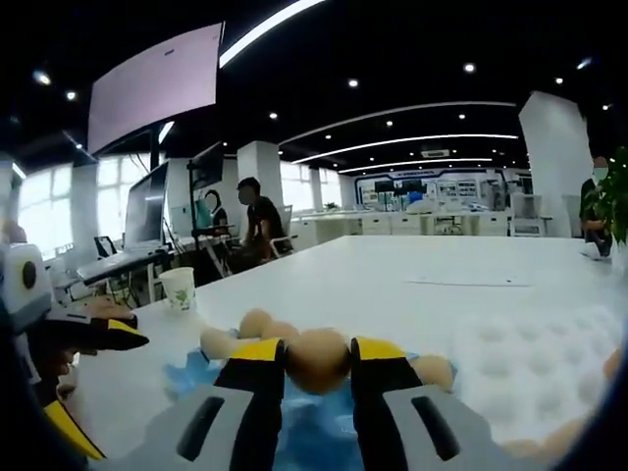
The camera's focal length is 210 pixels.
### Where along the depth axis is the point at [252, 227], counting from the camera?
about 6.6 ft

### Tell me the distance between the camera and the point at [247, 140].
about 13.7 ft

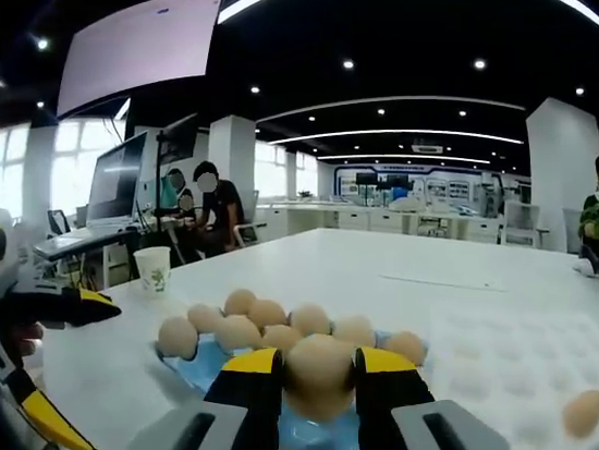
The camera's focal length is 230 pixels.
### Where along the depth axis is the point at [447, 154], counting from the camera?
about 16.0 ft

### Tell me the distance between the camera and the point at [231, 385].
about 0.2 ft

